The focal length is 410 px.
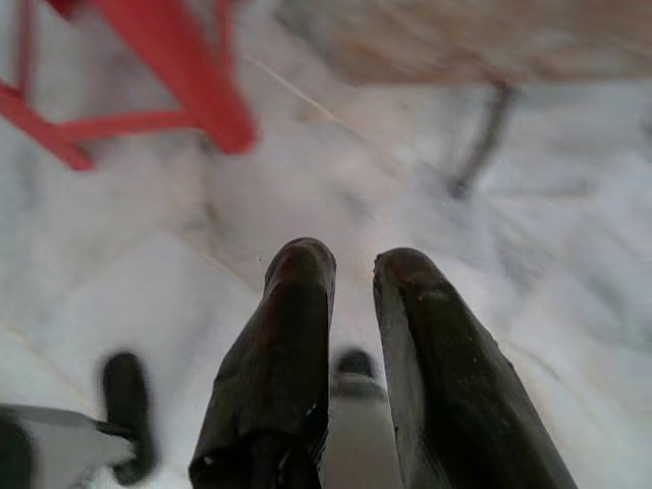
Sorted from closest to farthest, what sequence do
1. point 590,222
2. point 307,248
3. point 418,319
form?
point 418,319
point 307,248
point 590,222

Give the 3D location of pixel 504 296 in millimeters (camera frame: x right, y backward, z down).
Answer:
(279, -630, 91)

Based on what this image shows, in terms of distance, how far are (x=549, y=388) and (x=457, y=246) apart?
252mm

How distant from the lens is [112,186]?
70.8cm

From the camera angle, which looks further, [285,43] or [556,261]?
[285,43]

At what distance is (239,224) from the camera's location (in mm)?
667

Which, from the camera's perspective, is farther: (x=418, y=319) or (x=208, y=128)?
(x=208, y=128)

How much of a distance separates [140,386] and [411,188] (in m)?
0.517

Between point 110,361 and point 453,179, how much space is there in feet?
1.990

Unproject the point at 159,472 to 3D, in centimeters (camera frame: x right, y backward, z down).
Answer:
(-25.4, -61.9, 35.8)

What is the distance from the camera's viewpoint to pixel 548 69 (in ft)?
1.232

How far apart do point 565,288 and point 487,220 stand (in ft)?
0.516

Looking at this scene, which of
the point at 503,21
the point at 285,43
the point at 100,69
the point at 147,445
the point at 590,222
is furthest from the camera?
the point at 100,69

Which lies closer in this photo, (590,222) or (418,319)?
(418,319)

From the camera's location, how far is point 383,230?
657 mm

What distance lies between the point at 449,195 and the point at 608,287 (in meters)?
0.280

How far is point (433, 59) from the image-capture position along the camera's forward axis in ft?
1.204

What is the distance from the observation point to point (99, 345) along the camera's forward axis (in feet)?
2.120

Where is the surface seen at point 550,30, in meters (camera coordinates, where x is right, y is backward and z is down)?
(0.179, -0.322, -0.166)

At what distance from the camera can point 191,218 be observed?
0.673 meters

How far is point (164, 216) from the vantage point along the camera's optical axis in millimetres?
678

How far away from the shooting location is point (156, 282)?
657 millimetres

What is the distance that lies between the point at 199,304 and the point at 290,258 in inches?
23.69
